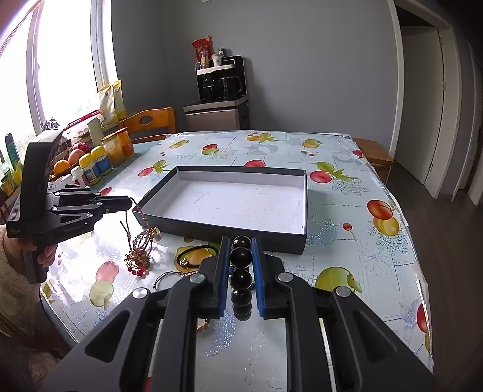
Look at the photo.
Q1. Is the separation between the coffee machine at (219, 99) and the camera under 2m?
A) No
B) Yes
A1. B) Yes

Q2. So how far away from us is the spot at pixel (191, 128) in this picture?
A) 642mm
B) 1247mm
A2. B) 1247mm

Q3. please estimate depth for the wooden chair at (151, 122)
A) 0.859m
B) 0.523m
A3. A) 0.859m

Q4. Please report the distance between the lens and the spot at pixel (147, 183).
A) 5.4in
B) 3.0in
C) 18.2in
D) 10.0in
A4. C) 18.2in

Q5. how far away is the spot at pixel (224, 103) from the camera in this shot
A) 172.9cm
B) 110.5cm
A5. B) 110.5cm

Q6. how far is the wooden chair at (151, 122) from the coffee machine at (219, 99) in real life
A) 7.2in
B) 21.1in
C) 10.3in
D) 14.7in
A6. B) 21.1in

